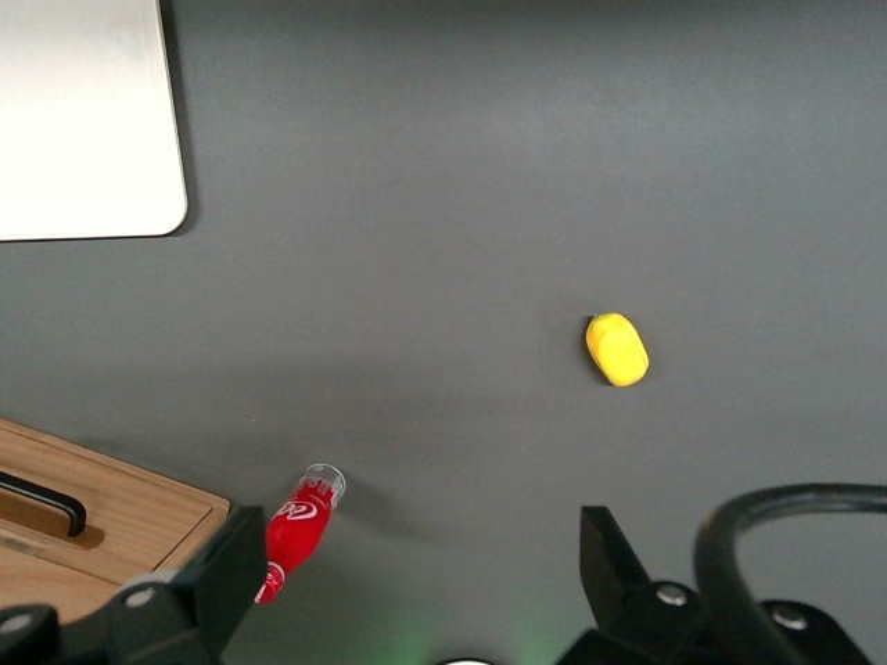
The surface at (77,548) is 15 centimeters above the work surface.
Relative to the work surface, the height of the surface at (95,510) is 9 centimeters.
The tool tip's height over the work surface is 43 centimeters.
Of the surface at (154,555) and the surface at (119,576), the surface at (119,576) is higher.
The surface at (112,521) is 10 centimeters above the work surface.
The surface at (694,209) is 0 centimeters above the work surface.
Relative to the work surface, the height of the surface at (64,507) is 14 centimeters.
